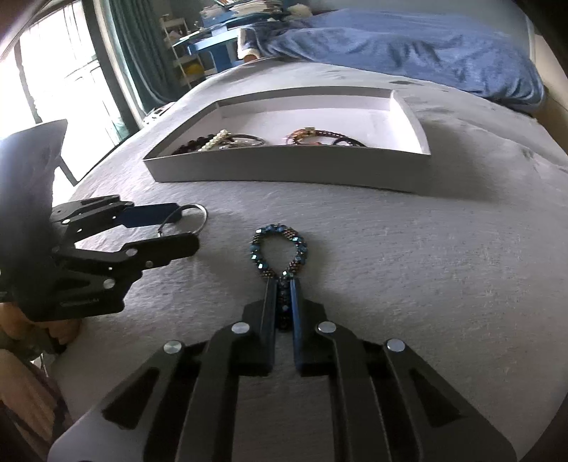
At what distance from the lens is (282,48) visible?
71.2 cm

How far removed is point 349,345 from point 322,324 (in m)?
0.01

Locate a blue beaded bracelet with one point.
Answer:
(280,245)

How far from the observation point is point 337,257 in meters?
0.13

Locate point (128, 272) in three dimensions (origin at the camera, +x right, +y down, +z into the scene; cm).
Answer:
(-8.7, 2.2, 10.1)

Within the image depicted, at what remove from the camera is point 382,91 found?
23.6 centimetres

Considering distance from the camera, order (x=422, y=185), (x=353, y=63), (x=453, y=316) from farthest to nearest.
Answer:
(x=353, y=63) > (x=422, y=185) > (x=453, y=316)

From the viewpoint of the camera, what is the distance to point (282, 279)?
12.3 cm

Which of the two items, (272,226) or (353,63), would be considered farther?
(353,63)

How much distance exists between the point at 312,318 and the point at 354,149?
0.377 ft

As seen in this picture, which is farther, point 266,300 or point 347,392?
point 266,300

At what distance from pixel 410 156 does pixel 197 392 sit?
172mm

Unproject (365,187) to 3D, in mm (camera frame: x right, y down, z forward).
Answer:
(68, -37, 165)

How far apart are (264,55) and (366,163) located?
98.7 centimetres

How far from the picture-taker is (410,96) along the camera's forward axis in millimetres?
324

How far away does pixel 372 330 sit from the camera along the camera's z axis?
9.7 cm

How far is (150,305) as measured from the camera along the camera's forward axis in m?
0.13

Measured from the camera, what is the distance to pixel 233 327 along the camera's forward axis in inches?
3.02
